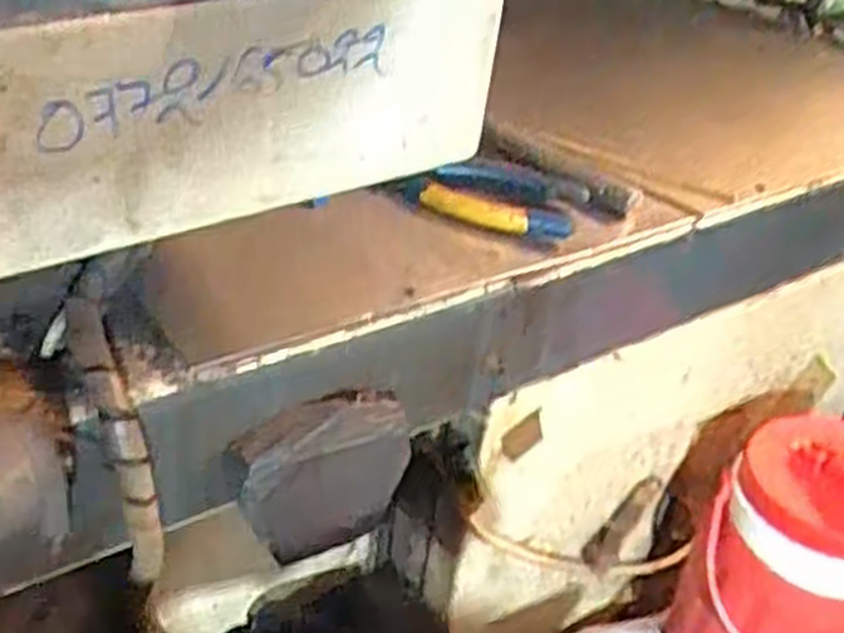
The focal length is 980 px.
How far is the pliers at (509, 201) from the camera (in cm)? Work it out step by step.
Edge pixels: (397, 185), (574, 233)
Actual size across the line of sight ≈ 9.6 cm
Size in the image = √((574 - 397)² + (233 - 185)²) = 183 px
Depth = focal length × actual size / size in the image = 980 × 9.6 / 183 = 51.4 cm
